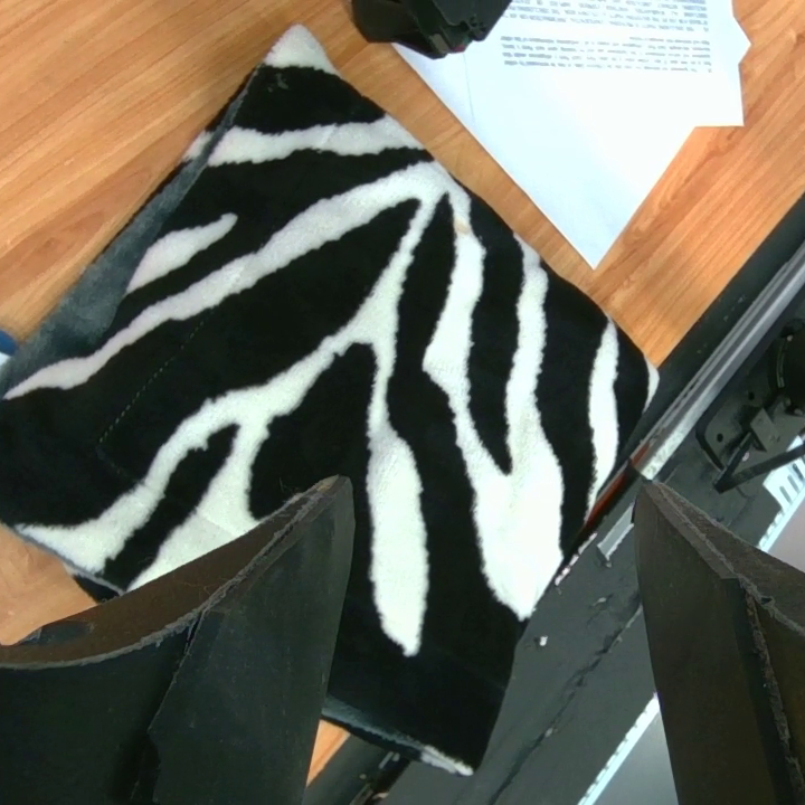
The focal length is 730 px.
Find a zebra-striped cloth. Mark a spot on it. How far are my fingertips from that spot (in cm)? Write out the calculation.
Where the fingertips would meet: at (493, 502), depth ~ 14.9 cm
Zebra-striped cloth: at (339, 333), depth ~ 31.1 cm
Ahead = object depth - fingertip depth = 31.1 - 14.9 = 16.2 cm
Right of the fingertips ~ -6.7 cm
Down from the fingertips ~ -5.1 cm
Distance = sqrt(ahead**2 + right**2 + down**2) = sqrt(16.2**2 + (-6.7)**2 + (-5.1)**2) = 18.3 cm
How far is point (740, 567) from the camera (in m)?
0.097
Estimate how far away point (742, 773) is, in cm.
8.4
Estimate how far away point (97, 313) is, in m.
0.299
